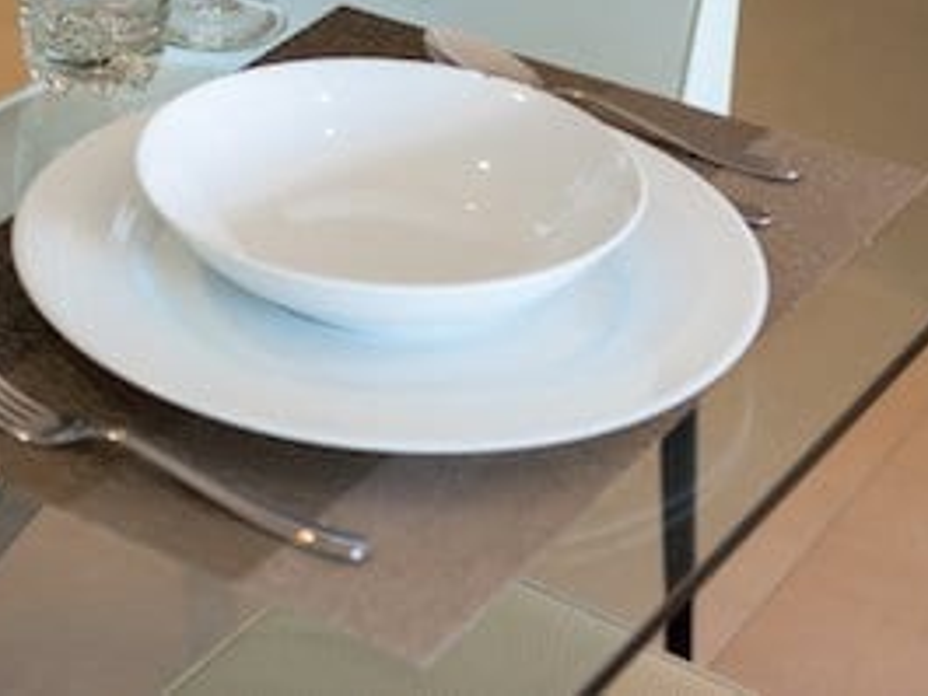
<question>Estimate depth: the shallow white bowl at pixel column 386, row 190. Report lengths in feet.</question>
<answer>5.9</answer>
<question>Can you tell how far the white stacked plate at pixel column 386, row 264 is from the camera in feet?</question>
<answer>5.7</answer>
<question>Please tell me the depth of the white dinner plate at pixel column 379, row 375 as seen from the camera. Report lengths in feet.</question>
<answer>5.4</answer>
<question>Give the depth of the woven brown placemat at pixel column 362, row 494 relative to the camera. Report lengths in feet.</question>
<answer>5.3</answer>
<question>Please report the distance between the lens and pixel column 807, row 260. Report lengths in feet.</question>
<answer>5.8</answer>
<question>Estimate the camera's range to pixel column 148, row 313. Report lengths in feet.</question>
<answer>5.5</answer>
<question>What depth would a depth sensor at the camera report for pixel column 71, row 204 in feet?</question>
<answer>5.8</answer>
